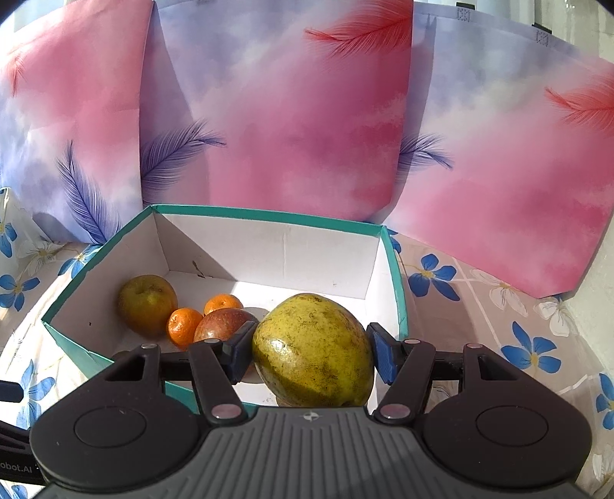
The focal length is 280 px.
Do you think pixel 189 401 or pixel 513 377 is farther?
pixel 189 401

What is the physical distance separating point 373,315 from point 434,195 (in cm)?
24.1

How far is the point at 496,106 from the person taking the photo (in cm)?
29.9

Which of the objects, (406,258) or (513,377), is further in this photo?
(406,258)

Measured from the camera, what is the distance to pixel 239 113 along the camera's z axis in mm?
367

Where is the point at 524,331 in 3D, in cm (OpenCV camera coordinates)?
(29.5, 10.0, 30.5)

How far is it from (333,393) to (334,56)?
1.270ft

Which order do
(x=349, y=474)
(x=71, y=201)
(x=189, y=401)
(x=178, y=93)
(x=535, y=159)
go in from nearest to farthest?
(x=349, y=474), (x=189, y=401), (x=535, y=159), (x=178, y=93), (x=71, y=201)

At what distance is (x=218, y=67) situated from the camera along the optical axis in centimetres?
32.1

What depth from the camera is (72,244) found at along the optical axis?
0.411 m

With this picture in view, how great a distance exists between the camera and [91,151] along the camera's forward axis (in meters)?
0.335

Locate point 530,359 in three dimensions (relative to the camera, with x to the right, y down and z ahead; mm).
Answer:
(281, 127, 269)

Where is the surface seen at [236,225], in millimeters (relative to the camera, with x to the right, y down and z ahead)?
(-83, -38, 315)

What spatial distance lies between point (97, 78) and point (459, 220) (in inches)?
24.09

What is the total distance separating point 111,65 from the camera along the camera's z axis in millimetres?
271

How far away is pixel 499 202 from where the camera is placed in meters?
0.352

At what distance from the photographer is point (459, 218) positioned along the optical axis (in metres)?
0.404

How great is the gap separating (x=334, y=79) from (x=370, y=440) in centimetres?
40.2

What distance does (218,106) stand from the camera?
0.359 metres

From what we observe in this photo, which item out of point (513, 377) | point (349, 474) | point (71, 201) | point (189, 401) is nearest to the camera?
point (349, 474)

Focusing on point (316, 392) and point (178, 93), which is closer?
point (316, 392)

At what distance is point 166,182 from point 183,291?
0.650ft

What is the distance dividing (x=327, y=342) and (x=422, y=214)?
1.296 feet
